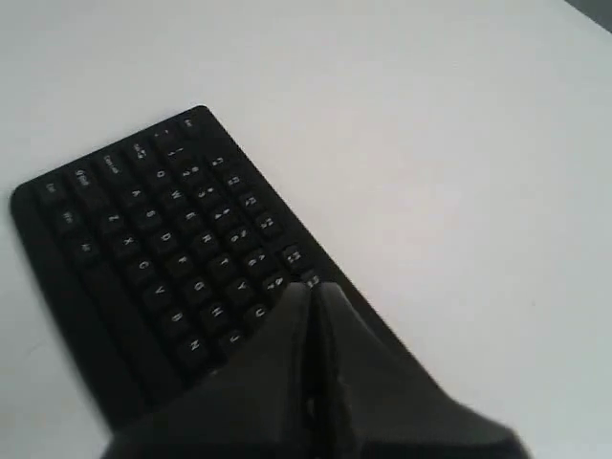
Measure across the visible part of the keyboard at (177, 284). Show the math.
Physical span ≈ 14.4 cm
Opposite edges: (63, 336), (304, 228)
Span in the image = √((304 − 63)² + (336 − 228)²) = 264 px
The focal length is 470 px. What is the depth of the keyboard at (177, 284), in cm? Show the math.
Depth = focal length × physical span ÷ span in the image = 470 × 14.4 ÷ 264 = 25.6 cm
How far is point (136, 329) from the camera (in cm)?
24.8
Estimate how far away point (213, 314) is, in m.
0.255
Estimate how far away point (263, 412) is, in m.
0.060
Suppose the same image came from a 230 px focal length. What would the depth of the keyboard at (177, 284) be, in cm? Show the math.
Depth = focal length × physical span ÷ span in the image = 230 × 14.4 ÷ 264 = 12.5 cm
